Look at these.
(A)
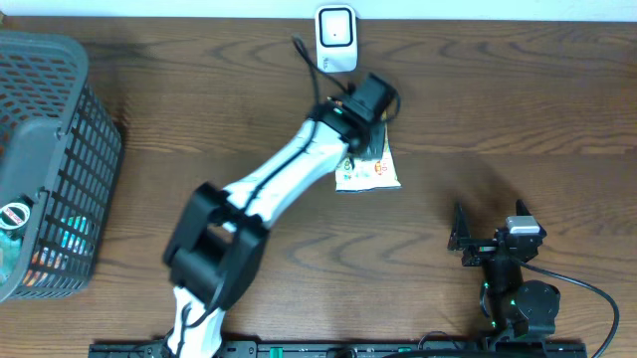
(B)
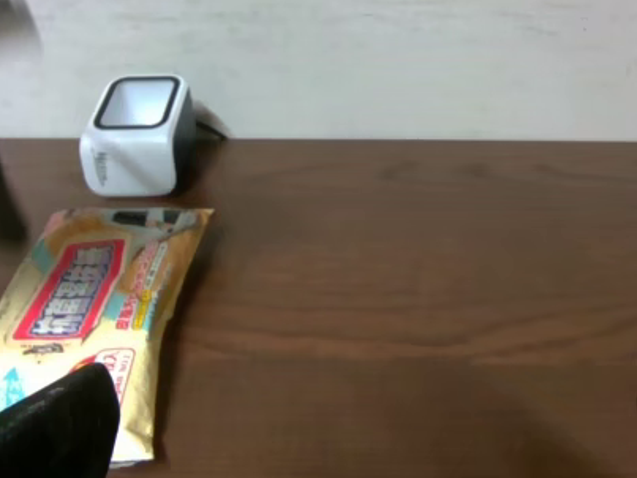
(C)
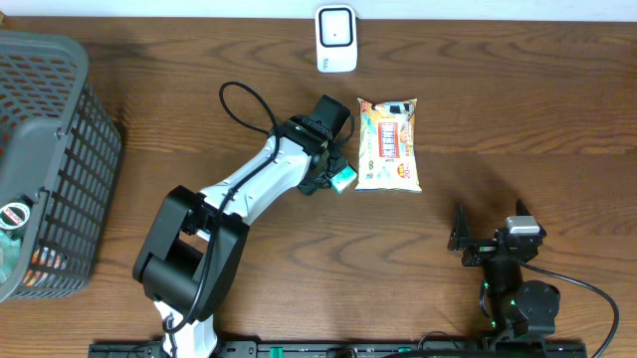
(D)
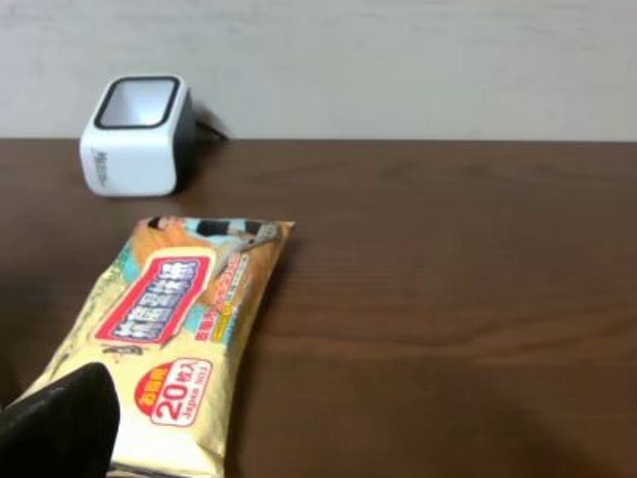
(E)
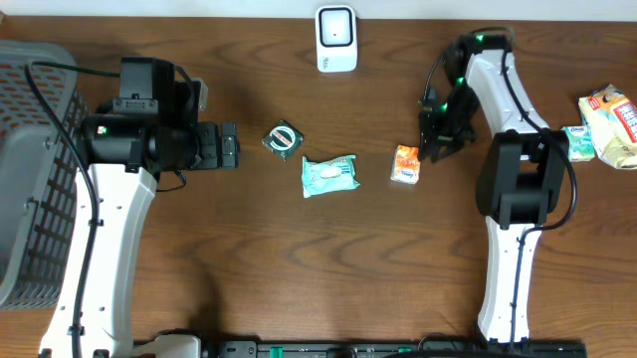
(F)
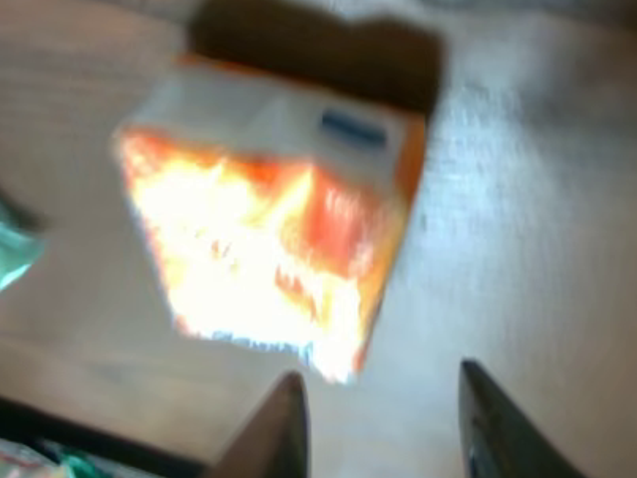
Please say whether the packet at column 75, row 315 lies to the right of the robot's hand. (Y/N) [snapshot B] N
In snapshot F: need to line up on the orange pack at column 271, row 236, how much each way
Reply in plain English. The offset is 1 inch to the left and 1 inch up.
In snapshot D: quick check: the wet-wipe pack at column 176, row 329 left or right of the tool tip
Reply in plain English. Left for the wet-wipe pack at column 176, row 329.
